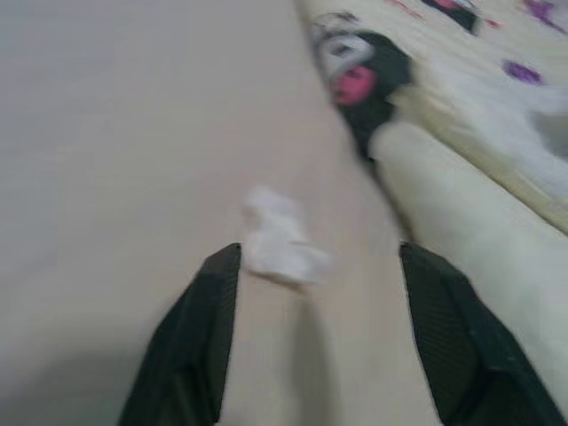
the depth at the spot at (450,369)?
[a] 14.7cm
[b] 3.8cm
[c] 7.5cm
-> c
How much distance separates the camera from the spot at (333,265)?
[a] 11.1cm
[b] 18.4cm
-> b
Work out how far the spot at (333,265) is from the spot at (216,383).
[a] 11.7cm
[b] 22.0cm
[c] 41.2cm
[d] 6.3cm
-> a
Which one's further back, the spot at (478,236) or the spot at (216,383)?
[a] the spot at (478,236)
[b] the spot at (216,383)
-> a
